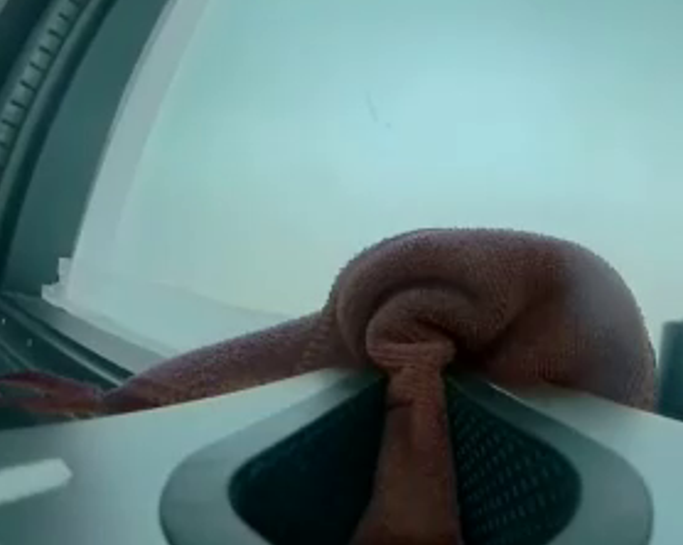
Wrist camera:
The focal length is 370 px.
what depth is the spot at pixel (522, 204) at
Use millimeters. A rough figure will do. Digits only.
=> 162
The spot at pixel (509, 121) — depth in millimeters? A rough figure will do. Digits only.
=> 168
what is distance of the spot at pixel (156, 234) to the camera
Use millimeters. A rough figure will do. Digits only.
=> 241
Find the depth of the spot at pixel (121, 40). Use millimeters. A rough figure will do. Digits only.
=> 254
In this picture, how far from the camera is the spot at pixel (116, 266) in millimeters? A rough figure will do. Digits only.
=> 251
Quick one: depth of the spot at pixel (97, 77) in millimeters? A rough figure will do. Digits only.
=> 248
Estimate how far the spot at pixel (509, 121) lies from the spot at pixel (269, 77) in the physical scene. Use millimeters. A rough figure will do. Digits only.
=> 160
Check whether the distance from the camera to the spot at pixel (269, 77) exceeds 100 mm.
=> Yes
